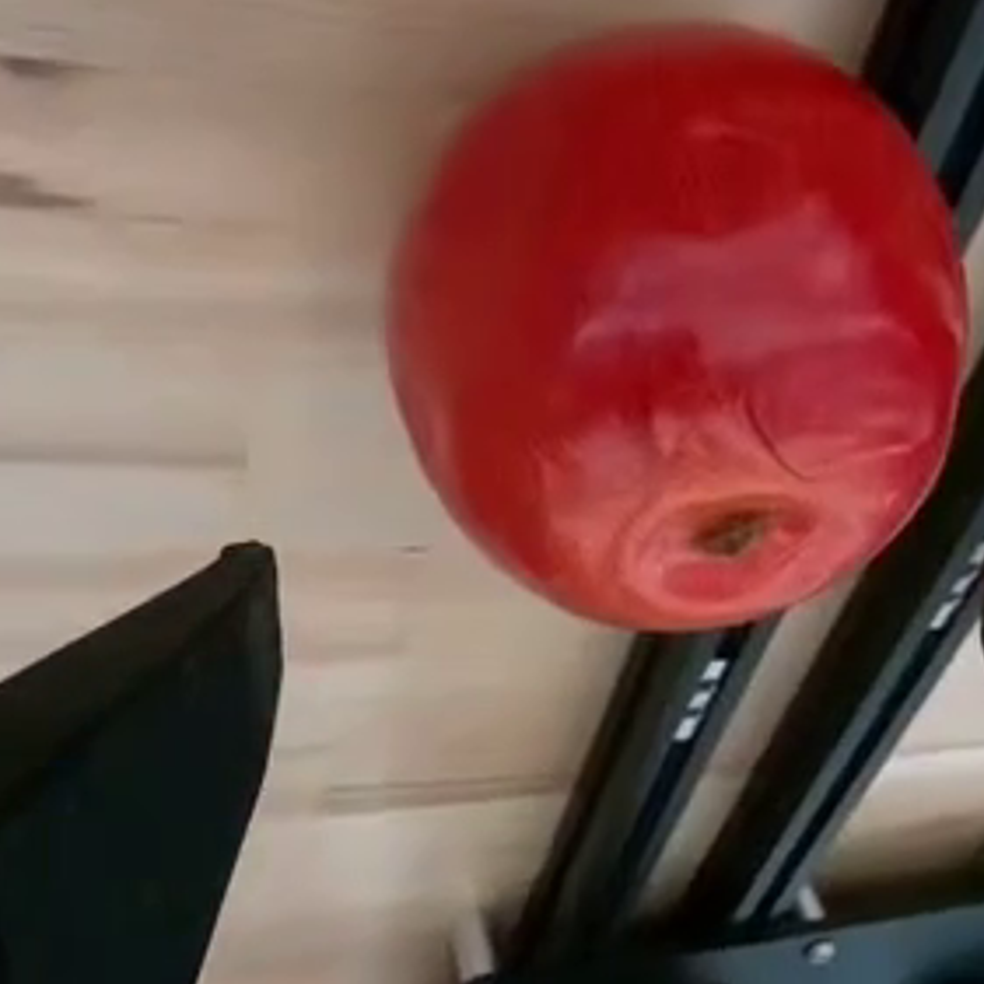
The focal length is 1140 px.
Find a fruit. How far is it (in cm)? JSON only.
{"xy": [681, 285], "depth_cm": 12.6}
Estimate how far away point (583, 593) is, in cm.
14.6
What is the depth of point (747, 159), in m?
0.128
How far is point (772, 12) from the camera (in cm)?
18.0
